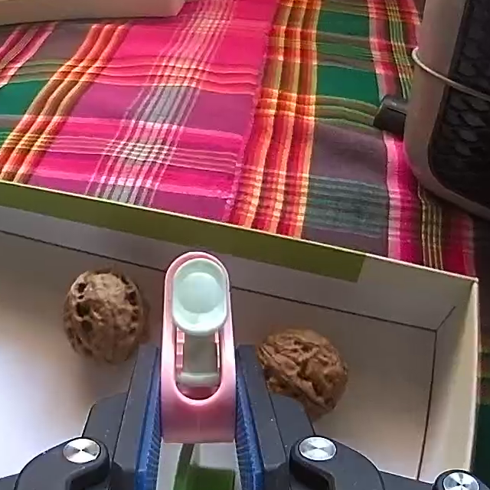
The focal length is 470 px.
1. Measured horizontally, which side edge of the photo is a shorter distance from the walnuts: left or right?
left
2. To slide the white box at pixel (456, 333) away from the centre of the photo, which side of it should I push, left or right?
left
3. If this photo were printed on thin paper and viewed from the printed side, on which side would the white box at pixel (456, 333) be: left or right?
right
